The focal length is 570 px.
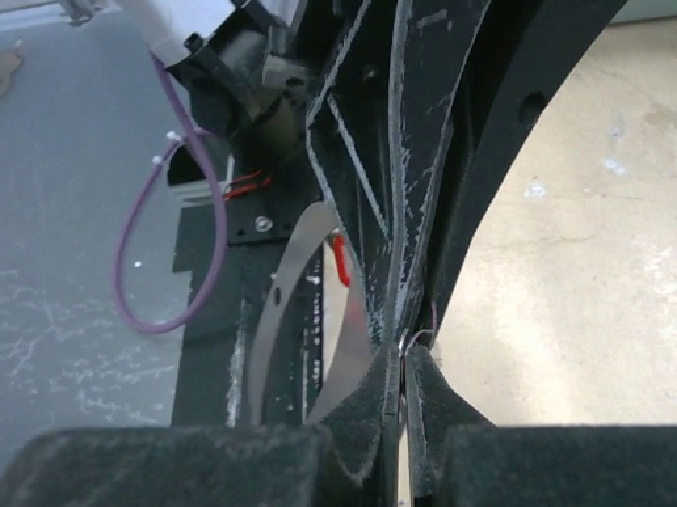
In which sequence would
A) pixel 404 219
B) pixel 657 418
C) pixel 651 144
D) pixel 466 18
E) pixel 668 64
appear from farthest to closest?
pixel 668 64 > pixel 651 144 > pixel 657 418 > pixel 404 219 > pixel 466 18

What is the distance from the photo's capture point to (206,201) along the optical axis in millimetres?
529

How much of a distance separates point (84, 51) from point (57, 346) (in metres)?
0.364

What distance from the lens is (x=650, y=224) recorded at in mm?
414

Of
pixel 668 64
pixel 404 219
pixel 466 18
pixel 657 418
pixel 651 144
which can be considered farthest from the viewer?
pixel 668 64

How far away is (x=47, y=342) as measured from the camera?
498 millimetres

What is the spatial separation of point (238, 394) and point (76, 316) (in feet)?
0.551

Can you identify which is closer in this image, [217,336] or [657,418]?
[657,418]

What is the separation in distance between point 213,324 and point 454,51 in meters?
0.374

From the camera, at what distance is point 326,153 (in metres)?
0.185

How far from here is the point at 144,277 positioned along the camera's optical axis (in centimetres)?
50.5

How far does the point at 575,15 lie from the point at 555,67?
1.4 cm

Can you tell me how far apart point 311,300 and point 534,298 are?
0.567 feet

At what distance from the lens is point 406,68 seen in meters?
0.130

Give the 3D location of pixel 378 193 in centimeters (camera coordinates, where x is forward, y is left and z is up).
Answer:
(16.2, -1.2, 1.7)

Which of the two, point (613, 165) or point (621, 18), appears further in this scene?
point (621, 18)

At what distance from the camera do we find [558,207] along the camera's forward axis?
1.449ft

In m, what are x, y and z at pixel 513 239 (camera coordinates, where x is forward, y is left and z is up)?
(0.439, -0.139, 0.011)

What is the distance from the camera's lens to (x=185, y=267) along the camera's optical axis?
19.64 inches

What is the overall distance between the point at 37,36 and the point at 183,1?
0.422 m

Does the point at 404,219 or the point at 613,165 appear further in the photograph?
the point at 613,165

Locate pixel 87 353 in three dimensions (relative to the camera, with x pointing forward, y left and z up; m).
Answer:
(0.484, 0.198, -0.079)

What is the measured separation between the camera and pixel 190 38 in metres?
0.401
